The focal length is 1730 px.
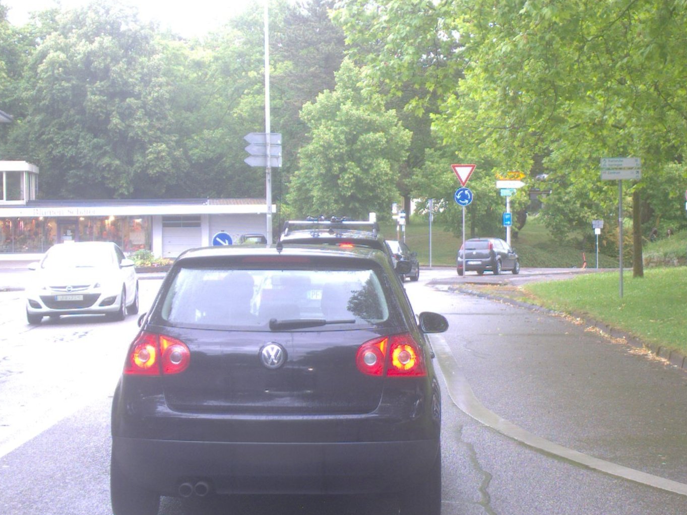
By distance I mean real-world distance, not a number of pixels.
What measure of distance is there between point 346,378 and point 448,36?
73.8 ft

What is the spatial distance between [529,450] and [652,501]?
2.30m

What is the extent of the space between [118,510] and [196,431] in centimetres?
72

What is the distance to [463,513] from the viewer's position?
9714 millimetres

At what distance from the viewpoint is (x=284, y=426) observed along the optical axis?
834cm

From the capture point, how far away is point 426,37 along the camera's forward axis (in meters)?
31.3

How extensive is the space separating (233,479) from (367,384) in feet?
2.61

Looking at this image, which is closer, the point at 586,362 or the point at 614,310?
the point at 586,362

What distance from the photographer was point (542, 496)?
1043 cm

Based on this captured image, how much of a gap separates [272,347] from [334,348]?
12.2 inches

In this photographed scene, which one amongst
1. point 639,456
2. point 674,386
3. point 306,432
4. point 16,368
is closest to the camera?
point 306,432

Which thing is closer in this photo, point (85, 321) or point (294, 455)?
point (294, 455)

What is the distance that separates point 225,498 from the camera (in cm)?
851

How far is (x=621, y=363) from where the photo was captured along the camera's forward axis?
22.3 meters

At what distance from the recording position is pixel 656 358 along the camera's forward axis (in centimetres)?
2327

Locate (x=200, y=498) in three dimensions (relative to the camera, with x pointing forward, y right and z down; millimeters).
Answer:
(8426, -699, 1167)

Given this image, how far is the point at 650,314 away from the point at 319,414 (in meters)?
22.2

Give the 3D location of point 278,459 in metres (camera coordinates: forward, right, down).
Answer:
(8.33, -0.31, 0.97)

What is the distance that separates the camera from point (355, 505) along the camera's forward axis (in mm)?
8416

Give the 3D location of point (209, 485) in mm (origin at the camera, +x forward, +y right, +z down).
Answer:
(8340, -649, 1096)

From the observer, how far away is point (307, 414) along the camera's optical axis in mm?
8414

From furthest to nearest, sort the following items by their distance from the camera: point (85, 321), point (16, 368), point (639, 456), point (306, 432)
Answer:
point (85, 321), point (16, 368), point (639, 456), point (306, 432)

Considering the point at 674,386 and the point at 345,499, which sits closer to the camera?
the point at 345,499
